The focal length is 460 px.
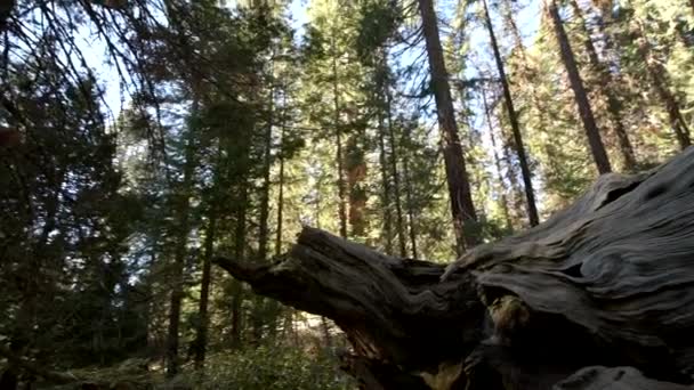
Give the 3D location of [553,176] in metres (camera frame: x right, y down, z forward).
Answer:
(8.51, -0.78, 18.94)

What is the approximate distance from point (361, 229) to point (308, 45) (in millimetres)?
8662

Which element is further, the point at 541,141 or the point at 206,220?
the point at 541,141

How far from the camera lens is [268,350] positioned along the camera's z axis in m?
8.38

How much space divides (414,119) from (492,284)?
893 centimetres

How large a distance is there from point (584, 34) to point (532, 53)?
397cm

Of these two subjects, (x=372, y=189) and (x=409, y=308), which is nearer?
(x=409, y=308)

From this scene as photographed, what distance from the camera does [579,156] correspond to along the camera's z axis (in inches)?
798

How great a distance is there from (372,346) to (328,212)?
16.8 metres

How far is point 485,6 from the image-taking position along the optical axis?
11156 millimetres

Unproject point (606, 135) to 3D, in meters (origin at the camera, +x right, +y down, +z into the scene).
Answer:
(10.38, -2.39, 18.33)

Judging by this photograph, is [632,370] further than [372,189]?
No

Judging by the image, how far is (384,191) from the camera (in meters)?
16.5

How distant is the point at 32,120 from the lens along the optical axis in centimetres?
404

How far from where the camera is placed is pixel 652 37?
52.4 feet

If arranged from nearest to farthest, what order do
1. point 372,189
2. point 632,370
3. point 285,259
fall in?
1. point 632,370
2. point 285,259
3. point 372,189

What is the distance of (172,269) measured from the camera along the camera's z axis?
1020cm

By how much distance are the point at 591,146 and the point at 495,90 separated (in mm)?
4236

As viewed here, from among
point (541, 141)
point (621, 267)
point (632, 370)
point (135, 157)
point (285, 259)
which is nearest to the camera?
point (632, 370)

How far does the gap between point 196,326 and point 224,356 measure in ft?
7.57

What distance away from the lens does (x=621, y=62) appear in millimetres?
16750

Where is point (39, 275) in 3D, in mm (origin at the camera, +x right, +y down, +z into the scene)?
(-2759, 722, 4113)

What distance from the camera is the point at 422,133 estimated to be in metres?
13.3
